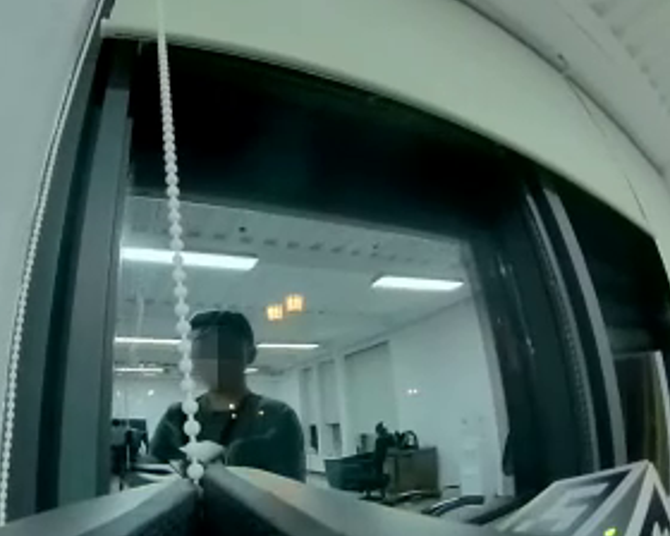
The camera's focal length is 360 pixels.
Prompt: What's the range from the camera to pixel x=82, y=458? [centimeters]
Response: About 20 cm

Prompt: Need to know the nearer one: pixel x=106, y=106 or pixel x=202, y=503.
Response: Pixel x=202, y=503

Prompt: What's the distance to pixel x=108, y=108 from the camera position? [centimeters]
Response: About 34 cm

Prompt: Out of pixel x=288, y=494 and pixel x=123, y=94, which is closer in?
Response: Pixel x=288, y=494

Prompt: Need depth of pixel x=343, y=515 from the camera. [centimeters]
Response: About 7 cm

